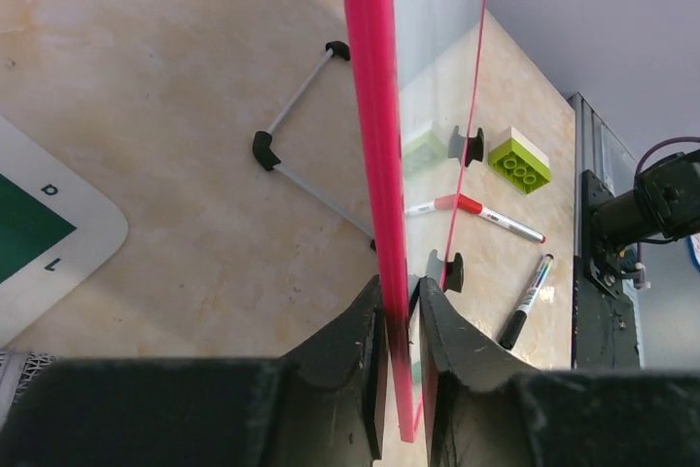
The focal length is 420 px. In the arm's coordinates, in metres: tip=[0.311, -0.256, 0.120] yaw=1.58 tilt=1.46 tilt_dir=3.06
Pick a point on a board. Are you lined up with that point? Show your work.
Board: at (55, 228)
Going straight down, the gripper lands at: (283, 356)
Gap right in the picture ≈ -0.114 m
Gap up in the picture ≈ 0.035 m
Picture right, in the arm's axes = (cos(yaw), sin(yaw)) = (cos(1.58), sin(1.58)) = (-0.009, 1.000)
Picture up, in the arm's axes = (-sin(yaw), cos(yaw)) = (-1.000, -0.009)
Move = gap right · picture right + gap up · picture up = -0.114 · (-0.009, 1.000) + 0.035 · (-1.000, -0.009) = (-0.034, -0.114) m
New position = tip + move = (0.311, -0.256) + (-0.034, -0.114) = (0.277, -0.370) m
Distance to move = √((-0.034)² + (-0.114)²) = 0.119 m
Lined up (within 0.02 m)? 0.119 ≥ 0.02, so no
